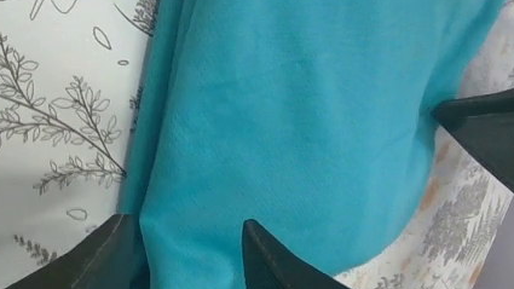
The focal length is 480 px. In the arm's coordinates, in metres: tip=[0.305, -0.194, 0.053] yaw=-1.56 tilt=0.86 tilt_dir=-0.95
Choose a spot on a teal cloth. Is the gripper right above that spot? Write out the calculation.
Teal cloth: at (330, 4)
Going straight down, the gripper lands at: (122, 194)
Error right in the picture ≈ 0.076 m
Error up in the picture ≈ 0.062 m
Picture right, in the arm's axes = (cos(yaw), sin(yaw)) = (cos(-1.56), sin(-1.56)) = (0.011, -1.000)
Picture up, in the arm's axes = (-sin(yaw), cos(yaw)) = (1.000, 0.011)
Move = error right × picture right + error up × picture up = 0.076 × (0.011, -1.000) + 0.062 × (1.000, 0.011) = (0.063, -0.075) m
Target = tip + move = (0.305, -0.194) + (0.063, -0.075) = (0.368, -0.269) m
Length of the move = √(0.063² + (-0.075)²) = 0.098 m
Lined up (within 0.02 m)? 0.098 ≥ 0.02, so no
